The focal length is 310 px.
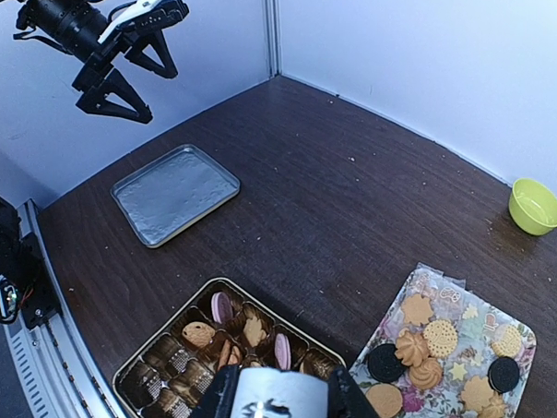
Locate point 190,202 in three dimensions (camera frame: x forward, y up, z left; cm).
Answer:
(50.0, 1.1, 14.4)

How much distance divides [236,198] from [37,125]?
43.5 cm

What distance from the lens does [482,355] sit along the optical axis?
30.0 cm

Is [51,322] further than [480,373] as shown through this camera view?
Yes

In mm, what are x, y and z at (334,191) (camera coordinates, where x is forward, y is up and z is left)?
(506, 29, -91)

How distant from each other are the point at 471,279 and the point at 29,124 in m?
0.810

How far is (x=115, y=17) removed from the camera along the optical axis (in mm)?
268

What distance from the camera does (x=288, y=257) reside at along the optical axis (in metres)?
0.426

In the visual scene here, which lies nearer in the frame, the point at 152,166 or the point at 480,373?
the point at 480,373

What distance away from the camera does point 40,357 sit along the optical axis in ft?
1.037

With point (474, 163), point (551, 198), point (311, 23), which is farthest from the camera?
point (311, 23)

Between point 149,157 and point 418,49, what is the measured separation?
0.583 meters

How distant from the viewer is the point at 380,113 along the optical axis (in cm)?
68.0

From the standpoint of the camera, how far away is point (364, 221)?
18.17 inches

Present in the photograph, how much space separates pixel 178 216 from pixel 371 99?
19.95 inches

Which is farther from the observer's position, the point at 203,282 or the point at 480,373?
the point at 203,282

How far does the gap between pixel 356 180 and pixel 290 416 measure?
0.487 metres

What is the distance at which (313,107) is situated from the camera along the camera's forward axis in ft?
2.256

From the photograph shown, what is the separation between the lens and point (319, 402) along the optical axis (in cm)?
7.1

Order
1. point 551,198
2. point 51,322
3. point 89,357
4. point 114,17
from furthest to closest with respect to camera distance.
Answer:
point 551,198, point 51,322, point 89,357, point 114,17

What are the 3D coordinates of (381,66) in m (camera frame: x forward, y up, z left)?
(0.615, 0.312, -0.226)

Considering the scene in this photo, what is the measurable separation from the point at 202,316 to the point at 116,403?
0.162 meters

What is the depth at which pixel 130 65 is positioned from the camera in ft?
1.829
